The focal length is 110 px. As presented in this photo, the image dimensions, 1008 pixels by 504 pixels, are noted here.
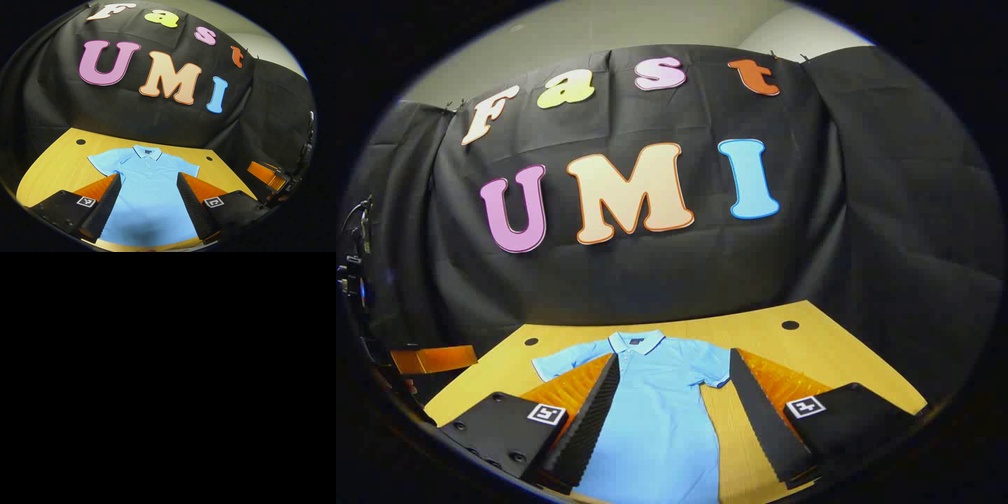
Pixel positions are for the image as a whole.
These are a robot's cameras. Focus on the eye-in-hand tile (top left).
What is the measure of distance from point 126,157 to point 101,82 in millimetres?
441

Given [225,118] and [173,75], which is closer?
[173,75]

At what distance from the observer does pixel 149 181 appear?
38.2 centimetres

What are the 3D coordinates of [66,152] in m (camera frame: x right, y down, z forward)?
(-0.437, 0.133, 0.325)

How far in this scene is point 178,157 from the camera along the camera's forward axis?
608mm

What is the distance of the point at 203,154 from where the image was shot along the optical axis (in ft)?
2.479

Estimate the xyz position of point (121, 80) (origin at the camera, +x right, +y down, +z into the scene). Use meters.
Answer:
(-0.223, -0.257, 0.480)

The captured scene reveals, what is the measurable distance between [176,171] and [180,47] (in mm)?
749

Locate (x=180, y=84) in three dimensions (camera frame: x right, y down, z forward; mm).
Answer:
(75, -259, 582)

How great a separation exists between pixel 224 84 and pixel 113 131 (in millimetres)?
810

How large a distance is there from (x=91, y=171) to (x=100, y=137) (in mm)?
282

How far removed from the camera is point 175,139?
28.76 inches

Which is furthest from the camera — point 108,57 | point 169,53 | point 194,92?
point 194,92

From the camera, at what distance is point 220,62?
595 mm

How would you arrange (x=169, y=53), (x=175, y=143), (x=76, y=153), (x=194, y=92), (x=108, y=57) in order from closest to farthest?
1. (x=76, y=153)
2. (x=108, y=57)
3. (x=169, y=53)
4. (x=194, y=92)
5. (x=175, y=143)

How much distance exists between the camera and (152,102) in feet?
1.905

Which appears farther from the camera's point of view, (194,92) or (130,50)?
(194,92)

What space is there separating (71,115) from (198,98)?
2.509ft

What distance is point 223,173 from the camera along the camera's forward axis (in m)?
0.575

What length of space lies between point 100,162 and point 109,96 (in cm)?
36.9

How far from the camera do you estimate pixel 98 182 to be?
9.6 centimetres

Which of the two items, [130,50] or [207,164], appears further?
[207,164]

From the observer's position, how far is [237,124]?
2.845 ft
